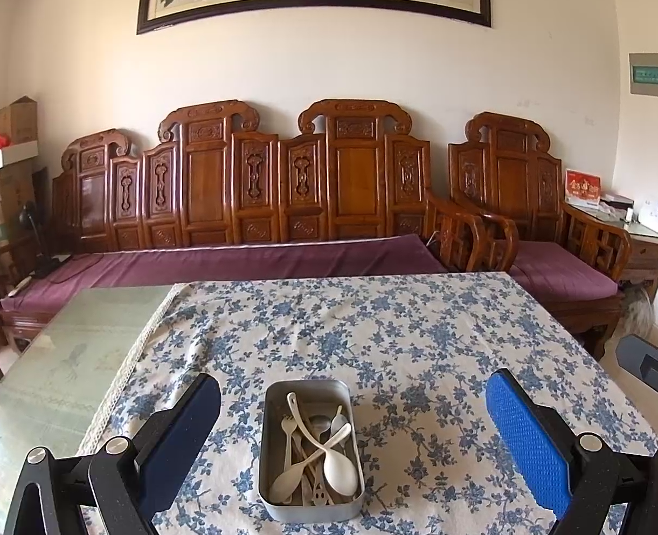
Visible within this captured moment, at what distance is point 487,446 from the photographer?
0.395 m

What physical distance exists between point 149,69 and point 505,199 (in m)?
1.952

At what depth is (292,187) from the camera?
1.476 m

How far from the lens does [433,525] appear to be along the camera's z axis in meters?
0.294

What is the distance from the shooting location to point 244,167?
1.453 meters

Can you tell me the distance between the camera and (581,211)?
135.8cm

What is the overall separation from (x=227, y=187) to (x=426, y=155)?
3.088 feet

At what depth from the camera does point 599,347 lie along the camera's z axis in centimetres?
112.6

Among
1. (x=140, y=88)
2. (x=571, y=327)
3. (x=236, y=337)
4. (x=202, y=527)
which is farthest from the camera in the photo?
(x=140, y=88)

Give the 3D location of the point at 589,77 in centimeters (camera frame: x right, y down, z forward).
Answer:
(153.9, -119.2, 129.0)

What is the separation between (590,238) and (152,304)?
1.806m

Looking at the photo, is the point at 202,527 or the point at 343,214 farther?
the point at 343,214

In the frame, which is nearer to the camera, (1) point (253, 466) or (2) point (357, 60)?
(1) point (253, 466)

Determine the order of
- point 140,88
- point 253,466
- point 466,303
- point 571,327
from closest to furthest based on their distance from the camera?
point 253,466 → point 466,303 → point 571,327 → point 140,88

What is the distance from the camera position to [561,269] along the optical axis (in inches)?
44.70

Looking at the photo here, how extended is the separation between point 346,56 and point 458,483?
1613 mm

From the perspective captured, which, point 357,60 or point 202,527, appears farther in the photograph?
point 357,60

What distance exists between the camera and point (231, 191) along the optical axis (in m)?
1.468

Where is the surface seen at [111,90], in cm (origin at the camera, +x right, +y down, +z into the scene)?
(-118.4, -95.0, 130.7)

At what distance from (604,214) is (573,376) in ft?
4.545

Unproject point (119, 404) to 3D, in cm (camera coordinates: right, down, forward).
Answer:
(-37.8, 23.6, 46.9)

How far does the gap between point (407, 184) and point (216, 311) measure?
1077mm

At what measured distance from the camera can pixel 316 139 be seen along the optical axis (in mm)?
1439
